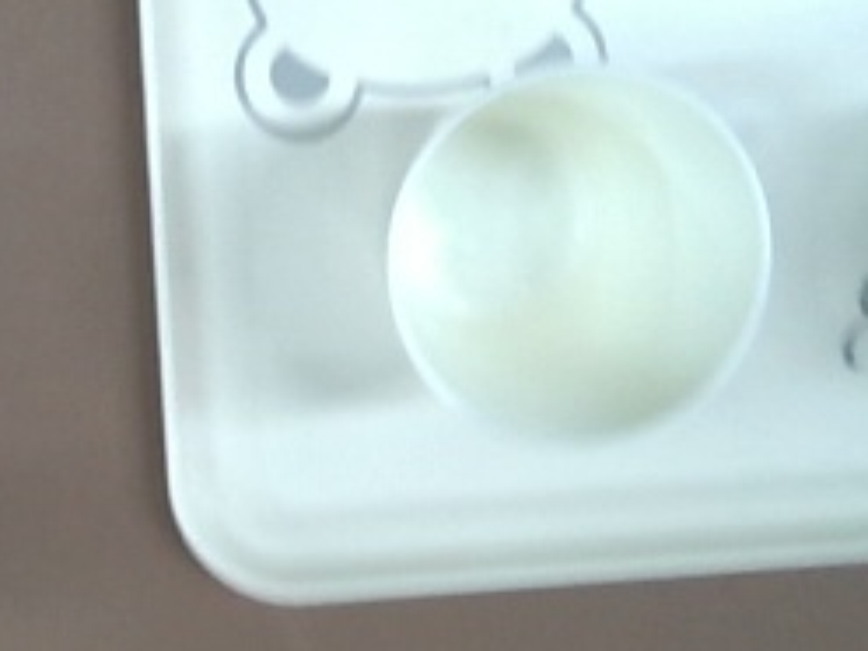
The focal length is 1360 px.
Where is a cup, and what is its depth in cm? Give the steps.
Pixel: (575, 243)
Endpoints: (577, 75), (577, 435)
Size in the image = 435 - 75 = 360 px
Actual size ≈ 8.6 cm
Distance = focal length · actual size / size in the image = 1360 · 8.6 / 360 = 32.5 cm
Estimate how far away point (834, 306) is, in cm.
35.4
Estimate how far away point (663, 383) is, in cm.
28.9
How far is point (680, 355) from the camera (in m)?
0.290
